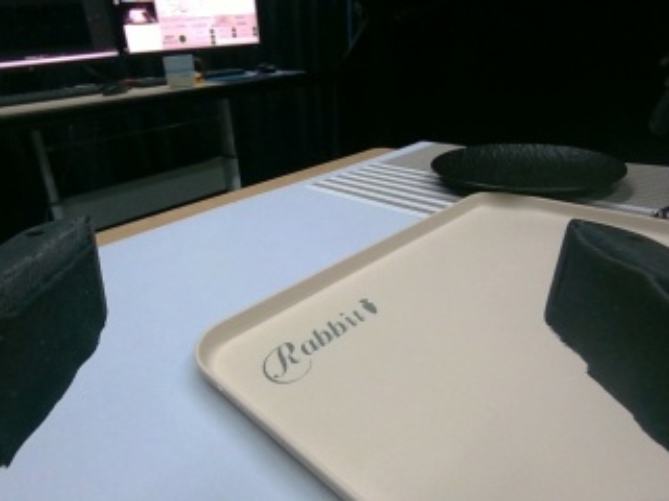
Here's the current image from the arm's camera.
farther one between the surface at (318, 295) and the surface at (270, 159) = The surface at (270, 159)
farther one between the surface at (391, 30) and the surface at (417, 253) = The surface at (391, 30)
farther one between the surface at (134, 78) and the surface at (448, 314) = The surface at (134, 78)
